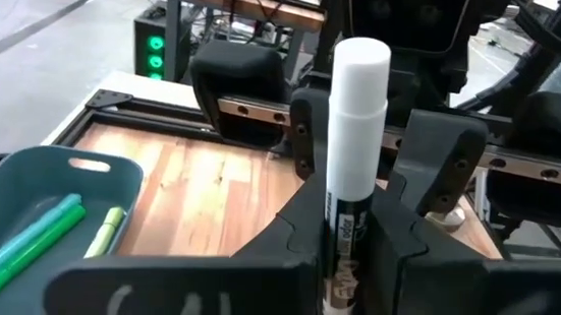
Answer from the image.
Measuring how far the green marker at x=56, y=232 is from the white cap at x=361, y=55, with the tape's end hooked on the white cap at x=361, y=55, which way does the tape run across the photo: right or left?
Left.

If the camera image were flipped horizontally, on which side of the white cap at x=361, y=55 would the green marker at x=56, y=232 appear, right or left?
Right.

Would rotating the camera to the left push the teal bin at x=42, y=173 further from the centre of view?
No.

If I add a logo on one half, which half keeps it off the part of the teal bin at x=42, y=173, right or left?
Right.

Using a camera frame where z increases straight out from the lens, is the z value of the green marker at x=56, y=232 larger than that of the white cap at x=361, y=55?
Yes.

